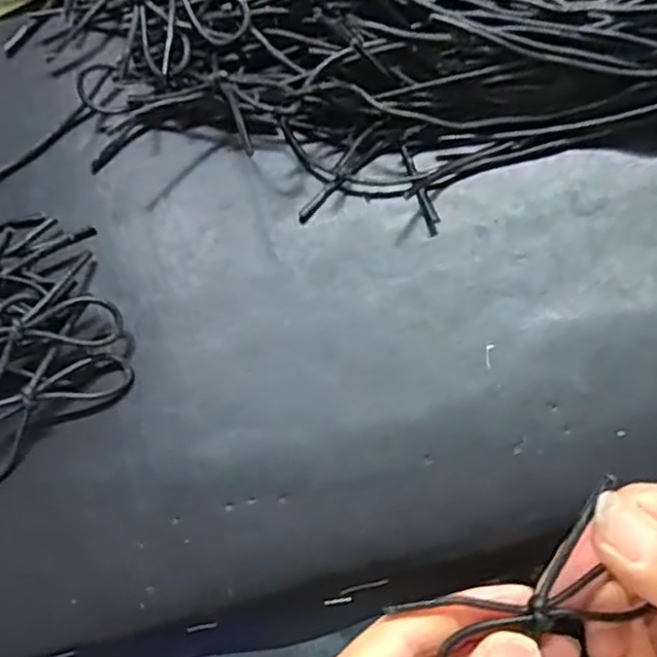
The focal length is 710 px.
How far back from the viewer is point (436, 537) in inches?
10.38

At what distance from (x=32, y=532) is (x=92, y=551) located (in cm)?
2.5

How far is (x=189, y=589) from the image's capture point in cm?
25.5

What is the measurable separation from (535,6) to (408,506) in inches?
8.14

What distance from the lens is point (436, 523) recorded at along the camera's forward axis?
265 mm

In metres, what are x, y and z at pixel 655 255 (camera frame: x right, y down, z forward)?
(0.134, -0.028, 0.299)

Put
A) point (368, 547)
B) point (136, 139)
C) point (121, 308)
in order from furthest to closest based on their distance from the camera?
point (136, 139)
point (121, 308)
point (368, 547)

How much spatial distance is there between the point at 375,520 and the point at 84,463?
0.382 ft

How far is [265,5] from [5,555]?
0.802 feet

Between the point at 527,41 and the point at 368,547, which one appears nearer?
the point at 368,547

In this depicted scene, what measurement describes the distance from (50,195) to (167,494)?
0.454 ft

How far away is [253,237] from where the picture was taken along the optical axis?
1.005ft

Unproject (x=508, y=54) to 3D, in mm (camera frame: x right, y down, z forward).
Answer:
(72, -107, 300)

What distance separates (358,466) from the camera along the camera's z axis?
269 mm

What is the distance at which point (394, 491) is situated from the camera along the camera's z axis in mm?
267

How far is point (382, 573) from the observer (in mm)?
261

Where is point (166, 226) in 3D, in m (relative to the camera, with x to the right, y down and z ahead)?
(-0.069, -0.041, 0.309)

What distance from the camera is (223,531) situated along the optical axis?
0.262 m

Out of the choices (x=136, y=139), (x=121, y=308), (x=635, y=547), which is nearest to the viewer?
(x=635, y=547)

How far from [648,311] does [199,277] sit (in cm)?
18.3

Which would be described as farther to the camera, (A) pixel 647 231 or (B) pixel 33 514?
(A) pixel 647 231

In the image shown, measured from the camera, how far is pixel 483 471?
27.0 cm

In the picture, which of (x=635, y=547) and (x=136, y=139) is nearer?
(x=635, y=547)
